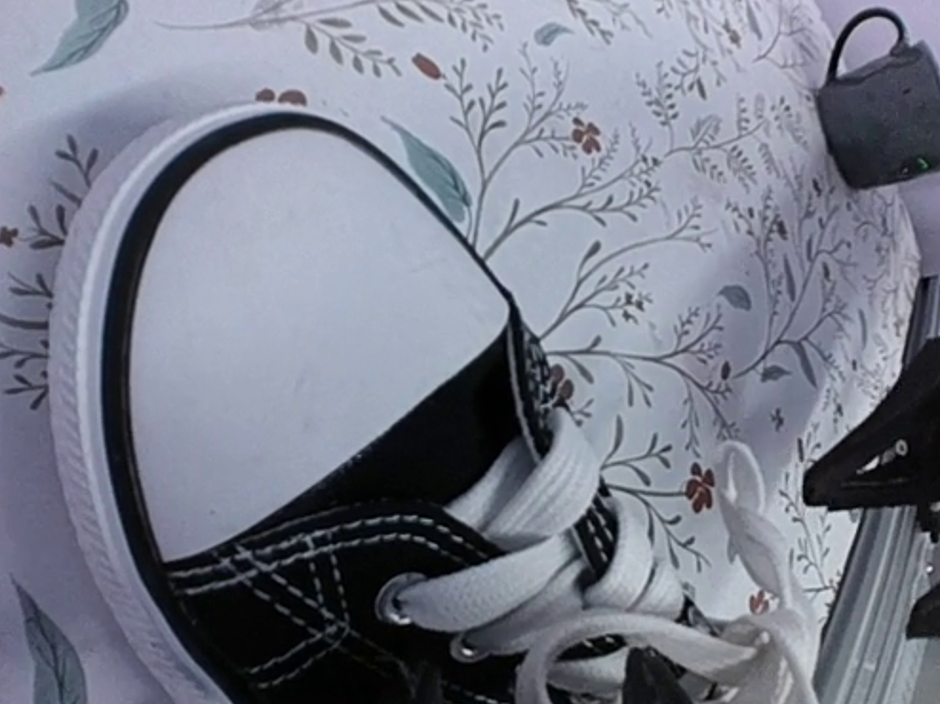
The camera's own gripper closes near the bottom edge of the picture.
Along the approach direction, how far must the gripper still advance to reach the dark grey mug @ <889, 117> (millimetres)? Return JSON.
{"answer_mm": 325}

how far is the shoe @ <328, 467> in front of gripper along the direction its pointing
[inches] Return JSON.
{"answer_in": 0.2}

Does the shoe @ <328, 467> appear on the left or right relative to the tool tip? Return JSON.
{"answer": "left"}

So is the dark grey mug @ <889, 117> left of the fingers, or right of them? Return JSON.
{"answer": "right"}

